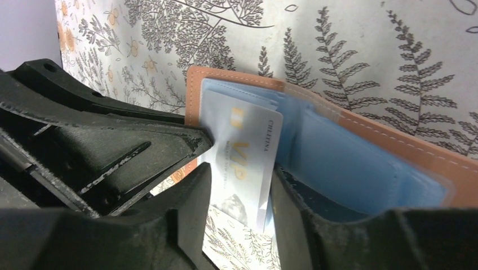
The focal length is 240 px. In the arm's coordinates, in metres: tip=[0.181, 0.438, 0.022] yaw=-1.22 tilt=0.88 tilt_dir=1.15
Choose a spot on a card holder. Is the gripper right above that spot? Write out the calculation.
Card holder: at (344, 167)
Going straight down, the gripper lands at: (240, 167)
Offset right in the image ≈ 0.061 m
Offset up in the image ≈ 0.017 m
Image right, in the arm's axes = (cos(yaw), sin(yaw)) = (cos(-1.22), sin(-1.22)) = (0.344, -0.939)
Image up, in the arm's axes = (-sin(yaw), cos(yaw)) = (0.939, 0.344)
Move = offset right × image right + offset up × image up = 0.061 × (0.344, -0.939) + 0.017 × (0.939, 0.344) = (0.037, -0.051) m
Goal = tip + move = (0.181, 0.438) + (0.037, -0.051) = (0.218, 0.387) m
Distance to move = √(0.037² + (-0.051)²) = 0.063 m
Lined up (within 0.02 m)? 0.063 ≥ 0.02, so no
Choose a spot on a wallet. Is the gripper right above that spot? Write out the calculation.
Wallet: at (371, 167)
Going straight down, the gripper lands at: (240, 167)
Offset right in the image ≈ 0.071 m
Offset up in the image ≈ 0.021 m
Image right, in the arm's axes = (cos(yaw), sin(yaw)) = (cos(-1.22), sin(-1.22)) = (0.344, -0.939)
Image up, in the arm's axes = (-sin(yaw), cos(yaw)) = (0.939, 0.344)
Move = offset right × image right + offset up × image up = 0.071 × (0.344, -0.939) + 0.021 × (0.939, 0.344) = (0.044, -0.059) m
Goal = tip + move = (0.181, 0.438) + (0.044, -0.059) = (0.225, 0.379) m
Distance to move = √(0.044² + (-0.059)²) = 0.074 m
Lined up (within 0.02 m)? 0.074 ≥ 0.02, so no
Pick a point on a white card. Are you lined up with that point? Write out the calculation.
White card: at (243, 125)
Going straight down, the gripper lands at: (240, 167)
Offset right in the image ≈ 0.005 m
Offset up in the image ≈ 0.028 m
Image right, in the arm's axes = (cos(yaw), sin(yaw)) = (cos(-1.22), sin(-1.22)) = (0.344, -0.939)
Image up, in the arm's axes = (-sin(yaw), cos(yaw)) = (0.939, 0.344)
Move = offset right × image right + offset up × image up = 0.005 × (0.344, -0.939) + 0.028 × (0.939, 0.344) = (0.028, 0.005) m
Goal = tip + move = (0.181, 0.438) + (0.028, 0.005) = (0.209, 0.443) m
Distance to move = √(0.028² + 0.005²) = 0.028 m
Lined up (within 0.02 m)? 0.028 ≥ 0.02, so no
